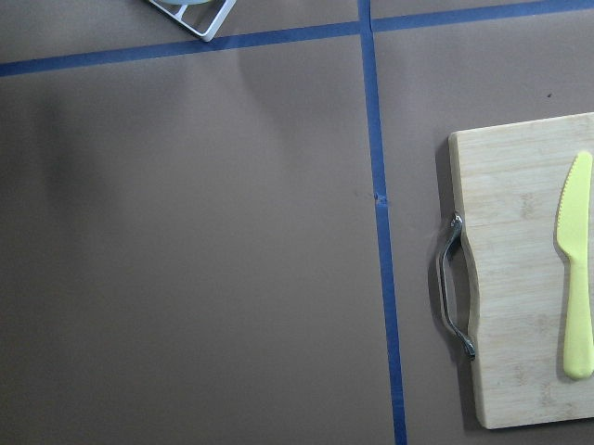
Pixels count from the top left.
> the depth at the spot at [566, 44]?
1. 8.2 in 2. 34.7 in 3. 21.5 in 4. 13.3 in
4
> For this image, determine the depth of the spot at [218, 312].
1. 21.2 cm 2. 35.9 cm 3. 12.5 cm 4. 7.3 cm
2
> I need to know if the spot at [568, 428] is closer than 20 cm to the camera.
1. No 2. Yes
1
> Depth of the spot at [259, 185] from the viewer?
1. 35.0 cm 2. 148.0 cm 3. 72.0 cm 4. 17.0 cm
1
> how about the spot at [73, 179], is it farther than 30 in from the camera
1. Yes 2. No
2
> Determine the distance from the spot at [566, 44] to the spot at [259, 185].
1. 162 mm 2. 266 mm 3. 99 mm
2
